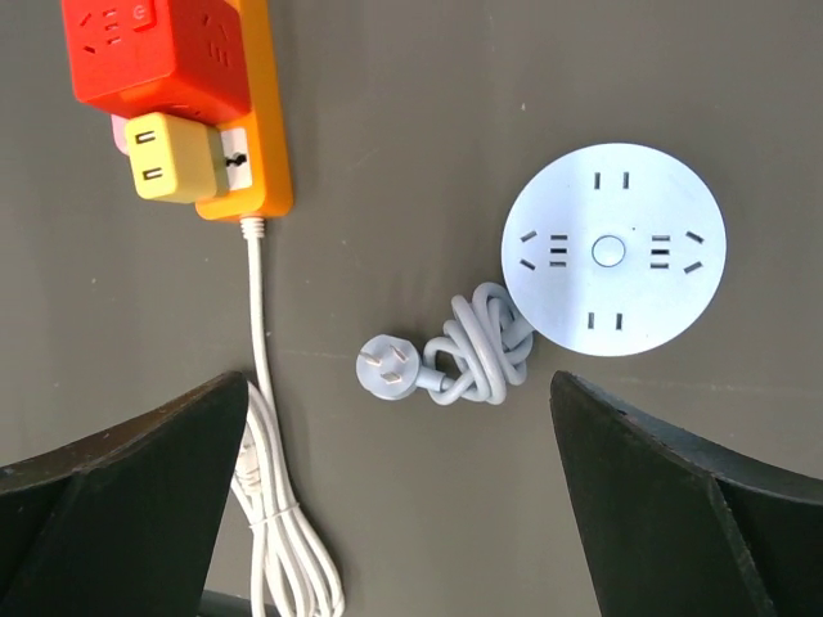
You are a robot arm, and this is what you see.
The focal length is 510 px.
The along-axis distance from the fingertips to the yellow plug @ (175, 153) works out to 14.2 cm.
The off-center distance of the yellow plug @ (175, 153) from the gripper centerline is 11.4 cm left.
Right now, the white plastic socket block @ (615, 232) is 14.4 cm from the gripper tips.
